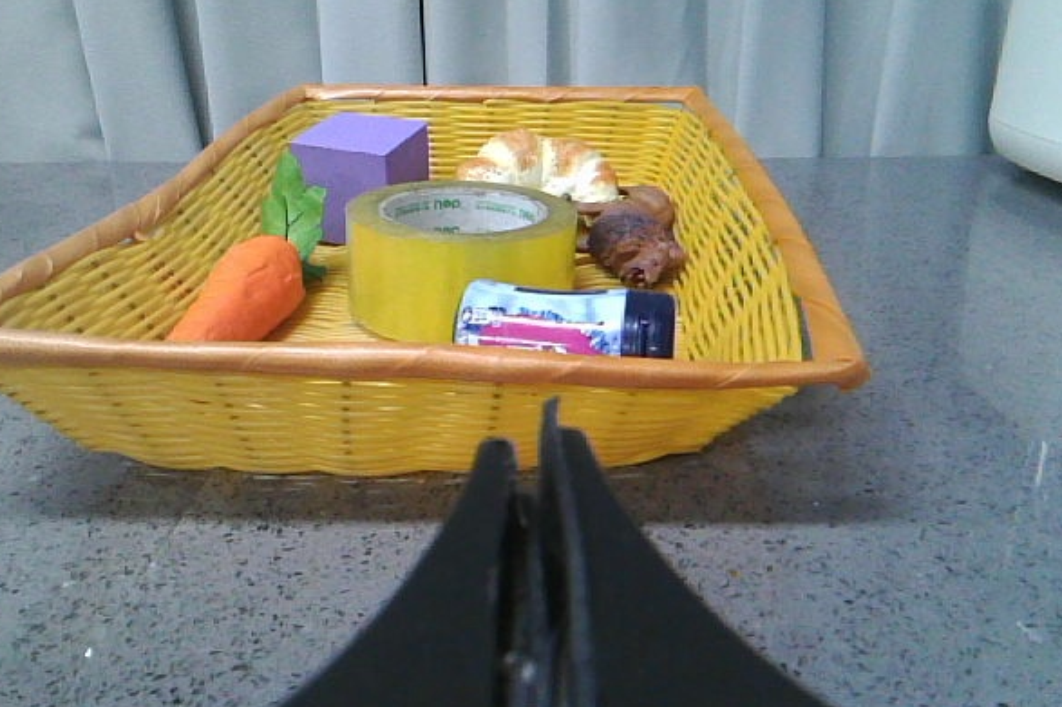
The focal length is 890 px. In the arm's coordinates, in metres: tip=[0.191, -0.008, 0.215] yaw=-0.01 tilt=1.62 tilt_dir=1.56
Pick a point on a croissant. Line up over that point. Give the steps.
Croissant: at (541, 169)
Going straight down, the gripper lands: below the picture
Offset right in the picture: about 0.005 m
Offset up in the picture: about 0.405 m
Picture right, in the arm's axes = (cos(yaw), sin(yaw)) = (cos(-0.01), sin(-0.01)) = (1.000, -0.010)
Picture up, in the arm's axes = (-sin(yaw), cos(yaw)) = (0.010, 1.000)
Move = offset right * picture right + offset up * picture up = 0.005 * (1.000, -0.010) + 0.405 * (0.010, 1.000) = (0.009, 0.405) m
New position = tip + move = (0.191, -0.008) + (0.009, 0.405) = (0.200, 0.397) m
Length of the move = sqrt(0.009^2 + 0.405^2) = 0.405 m
Lined up to begin with (within 0.02 m)? 0.405 >= 0.02, so no
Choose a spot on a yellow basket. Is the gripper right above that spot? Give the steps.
Yellow basket: at (398, 393)
Going straight down, the gripper lands: below the picture
Offset right in the picture: about -0.042 m
Offset up in the picture: about 0.139 m
Picture right, in the arm's axes = (cos(yaw), sin(yaw)) = (cos(-0.01), sin(-0.01)) = (1.000, -0.010)
Picture up, in the arm's axes = (-sin(yaw), cos(yaw)) = (0.010, 1.000)
Move = offset right * picture right + offset up * picture up = -0.042 * (1.000, -0.010) + 0.139 * (0.010, 1.000) = (-0.041, 0.139) m
New position = tip + move = (0.191, -0.008) + (-0.041, 0.139) = (0.150, 0.131) m
Length of the move = sqrt((-0.041)^2 + 0.139^2) = 0.145 m
Lined up (within 0.02 m)? 0.145 >= 0.02, so no
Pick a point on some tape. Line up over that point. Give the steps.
Tape: at (460, 257)
Going straight down, the gripper lands: below the picture
Offset right in the picture: about -0.032 m
Offset up in the picture: about 0.260 m
Picture right, in the arm's axes = (cos(yaw), sin(yaw)) = (cos(-0.01), sin(-0.01)) = (1.000, -0.010)
Picture up, in the arm's axes = (-sin(yaw), cos(yaw)) = (0.010, 1.000)
Move = offset right * picture right + offset up * picture up = -0.032 * (1.000, -0.010) + 0.260 * (0.010, 1.000) = (-0.029, 0.260) m
New position = tip + move = (0.191, -0.008) + (-0.029, 0.260) = (0.162, 0.252) m
Length of the move = sqrt((-0.029)^2 + 0.260^2) = 0.262 m
Lined up to begin with (within 0.02 m)? 0.262 >= 0.02, so no
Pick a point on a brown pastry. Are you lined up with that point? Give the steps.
Brown pastry: at (632, 235)
Going straight down, the gripper lands: below the picture
Offset right in the picture: about 0.050 m
Offset up in the picture: about 0.337 m
Picture right, in the arm's axes = (cos(yaw), sin(yaw)) = (cos(-0.01), sin(-0.01)) = (1.000, -0.010)
Picture up, in the arm's axes = (-sin(yaw), cos(yaw)) = (0.010, 1.000)
Move = offset right * picture right + offset up * picture up = 0.050 * (1.000, -0.010) + 0.337 * (0.010, 1.000) = (0.053, 0.337) m
New position = tip + move = (0.191, -0.008) + (0.053, 0.337) = (0.244, 0.329) m
Length of the move = sqrt(0.053^2 + 0.337^2) = 0.341 m
Lined up (within 0.02 m)? 0.341 >= 0.02, so no
